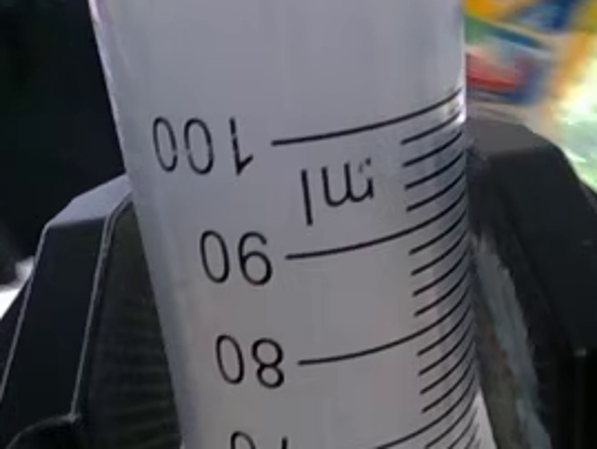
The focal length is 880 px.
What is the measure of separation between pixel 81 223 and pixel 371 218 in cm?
2.8

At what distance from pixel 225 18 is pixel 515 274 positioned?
0.105 feet

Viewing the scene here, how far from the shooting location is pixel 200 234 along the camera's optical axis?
0.08m

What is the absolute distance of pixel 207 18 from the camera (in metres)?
0.07

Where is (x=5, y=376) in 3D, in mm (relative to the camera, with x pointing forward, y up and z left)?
(66, -12, 22)

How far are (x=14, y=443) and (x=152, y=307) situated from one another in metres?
0.03

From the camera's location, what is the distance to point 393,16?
0.07 meters

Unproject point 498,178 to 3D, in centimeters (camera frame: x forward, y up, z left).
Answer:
(8.0, 0.4, -1.8)

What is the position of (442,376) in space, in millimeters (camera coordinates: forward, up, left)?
(87, -14, -14)

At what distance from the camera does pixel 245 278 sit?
80 millimetres

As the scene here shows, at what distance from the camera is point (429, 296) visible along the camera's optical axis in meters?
0.08

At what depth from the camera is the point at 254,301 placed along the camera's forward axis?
0.08 m

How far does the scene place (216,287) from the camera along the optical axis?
81mm

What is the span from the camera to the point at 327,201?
0.08 metres

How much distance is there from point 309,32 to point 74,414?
35 millimetres

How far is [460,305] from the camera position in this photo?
0.09 m

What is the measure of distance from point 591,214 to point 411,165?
0.050 feet
